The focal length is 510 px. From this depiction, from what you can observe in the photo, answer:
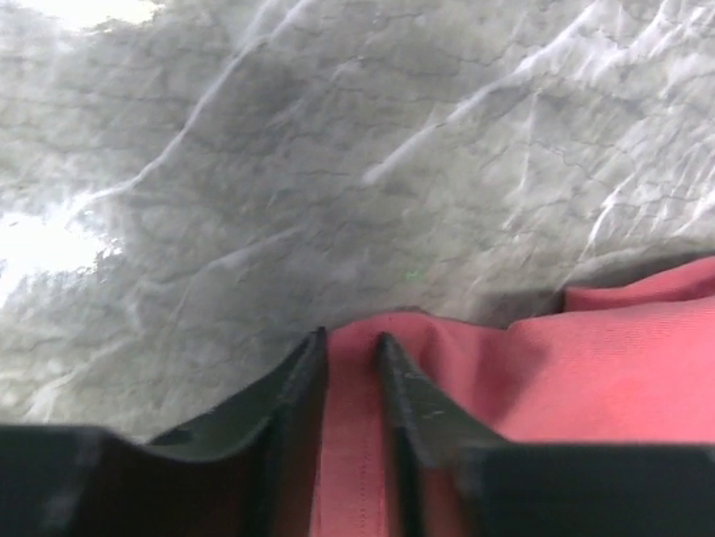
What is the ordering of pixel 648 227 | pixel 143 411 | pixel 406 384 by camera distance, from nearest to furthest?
pixel 406 384 < pixel 143 411 < pixel 648 227

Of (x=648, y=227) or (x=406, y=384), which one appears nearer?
(x=406, y=384)

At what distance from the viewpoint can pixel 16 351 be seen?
5.03 inches

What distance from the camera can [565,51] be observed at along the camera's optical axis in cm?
14.4

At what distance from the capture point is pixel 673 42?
0.505ft

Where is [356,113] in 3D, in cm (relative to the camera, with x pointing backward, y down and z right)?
(-13.3, -4.0, 0.0)

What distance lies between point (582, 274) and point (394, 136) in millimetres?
85

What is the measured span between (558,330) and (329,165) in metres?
0.08

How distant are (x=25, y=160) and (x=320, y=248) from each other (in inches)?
2.80

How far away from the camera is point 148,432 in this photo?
0.15 meters

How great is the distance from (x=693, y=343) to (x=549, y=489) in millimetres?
172

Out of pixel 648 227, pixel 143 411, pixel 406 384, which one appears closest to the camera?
pixel 406 384

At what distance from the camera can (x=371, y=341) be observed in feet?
0.50

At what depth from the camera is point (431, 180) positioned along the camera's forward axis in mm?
145

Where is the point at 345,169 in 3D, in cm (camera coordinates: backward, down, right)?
(-13.7, -2.6, -0.3)

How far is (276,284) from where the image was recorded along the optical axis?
0.14 metres

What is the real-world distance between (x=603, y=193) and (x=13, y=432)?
17.1 cm

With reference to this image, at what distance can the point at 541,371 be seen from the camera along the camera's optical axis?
151mm

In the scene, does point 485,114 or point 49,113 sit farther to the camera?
point 485,114

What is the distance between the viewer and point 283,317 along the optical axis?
0.480 feet

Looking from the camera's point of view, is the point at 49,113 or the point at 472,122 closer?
the point at 49,113

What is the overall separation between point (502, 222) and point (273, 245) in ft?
0.23

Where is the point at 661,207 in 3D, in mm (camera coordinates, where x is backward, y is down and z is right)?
(-175, -21, 106)
